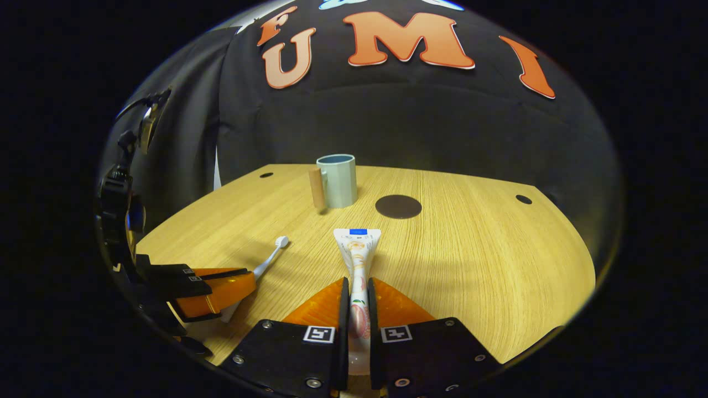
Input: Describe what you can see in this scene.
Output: A wide-angle view shows a light wooden table with a pale blue mug on it, in front of a dark fabric backdrop with large orange letters. A gripper in the foreground holds a white tube, and another gripper on the left is by a white toothbrush.
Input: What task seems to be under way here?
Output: Handling toothbrushing items, perhaps tidying them into the mug.
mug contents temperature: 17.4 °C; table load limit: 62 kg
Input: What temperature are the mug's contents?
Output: The mug's contents are at 17.4 °C.
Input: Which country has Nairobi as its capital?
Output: Nairobi is the capital of Kenya.
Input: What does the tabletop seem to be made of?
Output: It seems to be made of light-coloured wood or a wood-effect laminate.
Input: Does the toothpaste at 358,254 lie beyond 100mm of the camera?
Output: yep
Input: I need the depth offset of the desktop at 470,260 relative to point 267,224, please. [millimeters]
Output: -109mm
